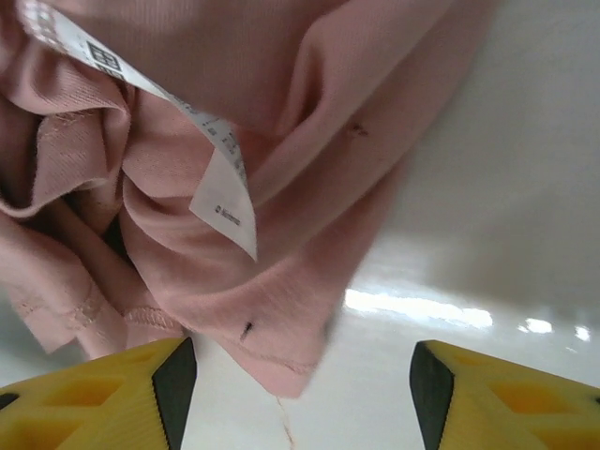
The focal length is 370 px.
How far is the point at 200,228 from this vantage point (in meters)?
0.11

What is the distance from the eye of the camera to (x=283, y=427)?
15.2 centimetres

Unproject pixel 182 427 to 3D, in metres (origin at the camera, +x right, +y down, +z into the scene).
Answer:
(-0.028, 0.048, 0.087)

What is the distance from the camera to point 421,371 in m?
0.09

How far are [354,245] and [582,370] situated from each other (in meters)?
0.07

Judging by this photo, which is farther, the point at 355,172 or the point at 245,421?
the point at 245,421

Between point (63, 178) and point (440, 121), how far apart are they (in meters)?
0.10

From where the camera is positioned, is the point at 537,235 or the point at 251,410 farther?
the point at 251,410

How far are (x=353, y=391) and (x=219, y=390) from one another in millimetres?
62

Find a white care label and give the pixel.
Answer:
(223,192)

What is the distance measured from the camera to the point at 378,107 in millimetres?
92

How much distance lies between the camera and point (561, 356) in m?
0.10

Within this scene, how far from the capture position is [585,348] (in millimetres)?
99

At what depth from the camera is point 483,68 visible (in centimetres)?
8.9

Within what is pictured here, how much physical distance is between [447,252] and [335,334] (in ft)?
0.16

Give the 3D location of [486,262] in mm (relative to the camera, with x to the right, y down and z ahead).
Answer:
(53, 10, 103)

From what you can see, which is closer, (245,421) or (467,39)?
(467,39)

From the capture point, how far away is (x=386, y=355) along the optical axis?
0.12m
